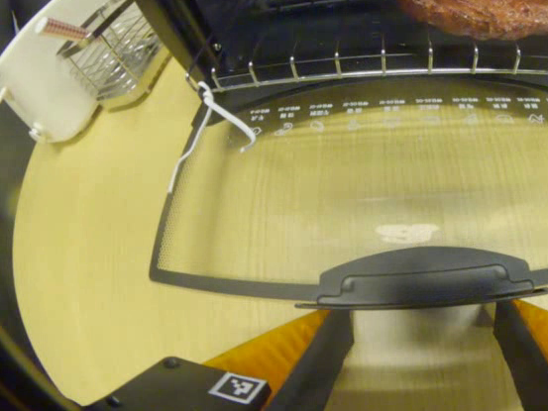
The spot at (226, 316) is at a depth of 7.3 inches.
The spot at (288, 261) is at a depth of 6.9 inches.
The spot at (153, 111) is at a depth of 11.2 inches.
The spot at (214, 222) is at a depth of 8.1 inches.
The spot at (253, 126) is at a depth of 8.7 inches.
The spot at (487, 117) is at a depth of 6.1 inches.
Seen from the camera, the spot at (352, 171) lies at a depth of 7.0 inches.
